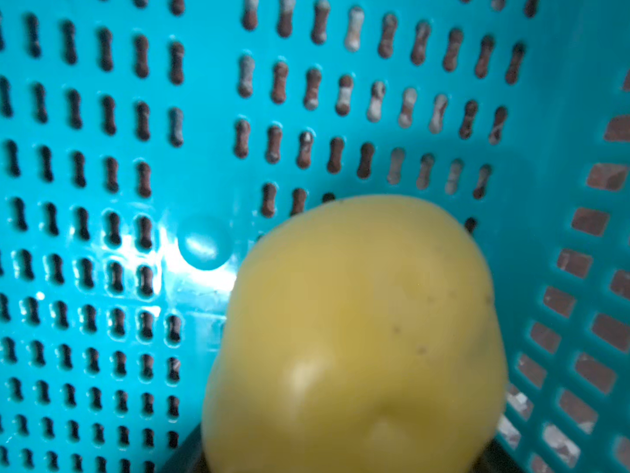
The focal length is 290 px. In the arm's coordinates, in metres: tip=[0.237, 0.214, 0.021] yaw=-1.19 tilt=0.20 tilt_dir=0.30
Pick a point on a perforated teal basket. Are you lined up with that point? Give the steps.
Perforated teal basket: at (147, 115)
Going straight down, the gripper lands at: (338, 384)
Gap right in the picture ≈ -0.055 m
Gap up in the picture ≈ 0.084 m
Picture right, in the arm's axes = (cos(yaw), sin(yaw)) = (cos(-1.19), sin(-1.19)) = (0.372, -0.928)
Picture up, in the arm's axes = (-sin(yaw), cos(yaw)) = (0.928, 0.372)
Move = gap right * picture right + gap up * picture up = -0.055 * (0.372, -0.928) + 0.084 * (0.928, 0.372) = (0.057, 0.082) m
Goal = tip + move = (0.237, 0.214) + (0.057, 0.082) = (0.294, 0.296) m
Distance to move = sqrt(0.057^2 + 0.082^2) = 0.100 m
Lined up (within 0.02 m)? 0.100 >= 0.02, so no
